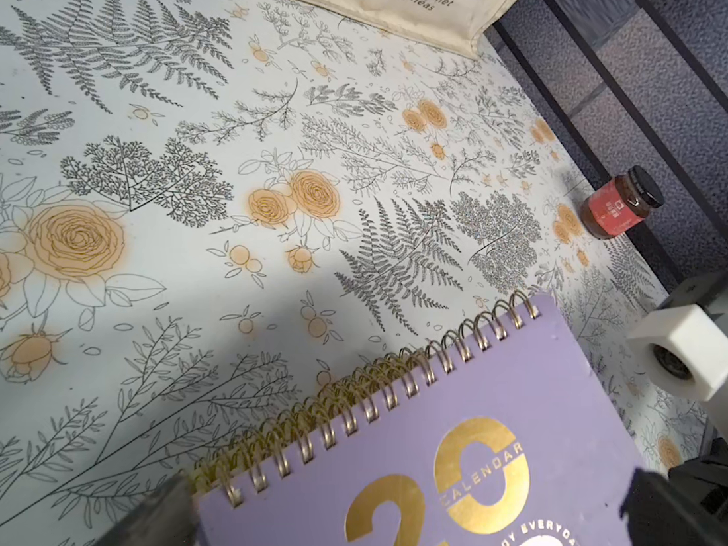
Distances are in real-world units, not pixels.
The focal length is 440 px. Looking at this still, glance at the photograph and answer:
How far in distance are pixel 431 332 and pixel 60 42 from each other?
0.955 feet

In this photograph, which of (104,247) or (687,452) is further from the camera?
(687,452)

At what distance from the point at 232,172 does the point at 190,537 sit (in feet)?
0.761

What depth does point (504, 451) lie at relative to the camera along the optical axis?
0.554 feet

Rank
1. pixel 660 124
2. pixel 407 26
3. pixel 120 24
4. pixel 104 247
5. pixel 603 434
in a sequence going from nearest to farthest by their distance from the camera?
pixel 603 434
pixel 104 247
pixel 120 24
pixel 407 26
pixel 660 124

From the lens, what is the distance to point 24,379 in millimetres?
198

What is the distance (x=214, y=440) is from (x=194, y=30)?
0.278 m

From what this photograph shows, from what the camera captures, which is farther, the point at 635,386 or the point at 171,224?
the point at 635,386

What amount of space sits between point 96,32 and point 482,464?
0.326m

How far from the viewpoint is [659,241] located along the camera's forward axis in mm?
652

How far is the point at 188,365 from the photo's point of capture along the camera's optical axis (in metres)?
0.233

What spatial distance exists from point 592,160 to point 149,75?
25.33 inches

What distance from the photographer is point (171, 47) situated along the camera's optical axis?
0.320 meters

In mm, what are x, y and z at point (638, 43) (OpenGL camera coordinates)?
(405, 316, -597)

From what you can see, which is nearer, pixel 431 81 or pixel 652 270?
pixel 431 81

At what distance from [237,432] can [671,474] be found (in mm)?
221

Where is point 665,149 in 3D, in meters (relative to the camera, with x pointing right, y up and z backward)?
(0.450, 0.173, -0.612)

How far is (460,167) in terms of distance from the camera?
459mm

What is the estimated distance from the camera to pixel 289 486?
0.537 feet

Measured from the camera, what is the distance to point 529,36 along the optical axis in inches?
27.67

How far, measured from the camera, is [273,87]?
0.360 meters

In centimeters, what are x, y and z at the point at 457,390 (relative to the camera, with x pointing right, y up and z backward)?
(3.7, -4.2, -17.1)

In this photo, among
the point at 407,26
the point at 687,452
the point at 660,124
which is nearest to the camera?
the point at 687,452
